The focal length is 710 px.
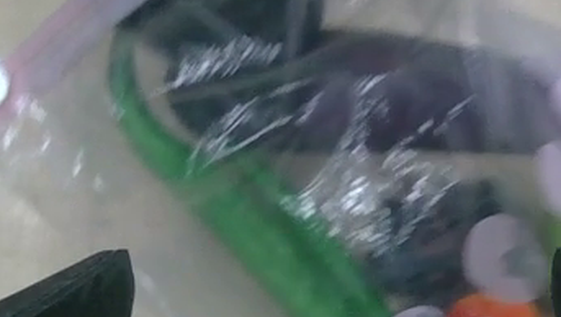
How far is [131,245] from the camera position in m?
0.323

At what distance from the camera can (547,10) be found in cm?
35.1

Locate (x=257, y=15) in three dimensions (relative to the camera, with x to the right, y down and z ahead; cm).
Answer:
(-0.7, -4.3, 21.2)

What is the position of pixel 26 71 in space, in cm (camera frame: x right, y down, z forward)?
(-7.7, -2.7, 22.4)

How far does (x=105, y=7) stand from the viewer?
19.8 centimetres

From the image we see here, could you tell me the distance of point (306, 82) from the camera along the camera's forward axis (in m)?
0.239

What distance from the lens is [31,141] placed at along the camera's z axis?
33.6 cm

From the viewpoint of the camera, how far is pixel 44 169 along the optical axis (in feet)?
1.092

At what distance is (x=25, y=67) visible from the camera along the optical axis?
22.3 cm

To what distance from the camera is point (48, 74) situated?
22.3 centimetres

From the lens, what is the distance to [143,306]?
316mm
